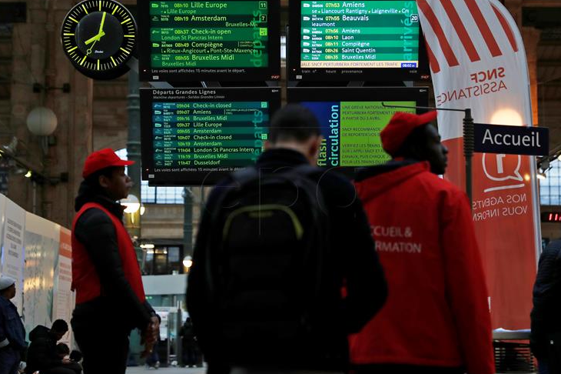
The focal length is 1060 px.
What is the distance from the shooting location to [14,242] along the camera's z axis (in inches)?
614

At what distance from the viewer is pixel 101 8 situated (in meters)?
9.68

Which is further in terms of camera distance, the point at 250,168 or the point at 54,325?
the point at 54,325

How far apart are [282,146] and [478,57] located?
693cm

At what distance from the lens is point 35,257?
1740 centimetres

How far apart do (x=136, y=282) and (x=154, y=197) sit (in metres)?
59.3

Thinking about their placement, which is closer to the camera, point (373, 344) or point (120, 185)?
point (373, 344)

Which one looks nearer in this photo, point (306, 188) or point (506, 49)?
point (306, 188)

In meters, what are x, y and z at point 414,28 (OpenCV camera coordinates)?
(1.18, -1.39, 9.33)

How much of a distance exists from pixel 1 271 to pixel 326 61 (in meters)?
7.18

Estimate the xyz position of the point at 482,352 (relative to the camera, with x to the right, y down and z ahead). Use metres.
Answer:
(0.75, 0.61, 3.94)

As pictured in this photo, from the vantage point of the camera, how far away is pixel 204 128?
29.9ft

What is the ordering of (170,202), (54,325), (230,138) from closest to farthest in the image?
(230,138), (54,325), (170,202)

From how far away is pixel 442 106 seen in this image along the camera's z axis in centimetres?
1026

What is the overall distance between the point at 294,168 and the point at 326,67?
577 centimetres

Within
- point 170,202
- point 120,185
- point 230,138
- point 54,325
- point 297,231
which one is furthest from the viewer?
point 170,202

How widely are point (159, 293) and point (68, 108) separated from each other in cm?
1258

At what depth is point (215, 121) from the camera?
9.09 meters

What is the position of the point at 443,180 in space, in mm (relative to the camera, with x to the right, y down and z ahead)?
(667, -27, 4326)

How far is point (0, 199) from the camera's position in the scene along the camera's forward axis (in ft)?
47.2

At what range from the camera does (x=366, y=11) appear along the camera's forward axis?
30.2 feet

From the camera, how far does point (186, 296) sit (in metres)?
3.34

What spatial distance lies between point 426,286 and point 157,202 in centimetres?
6011
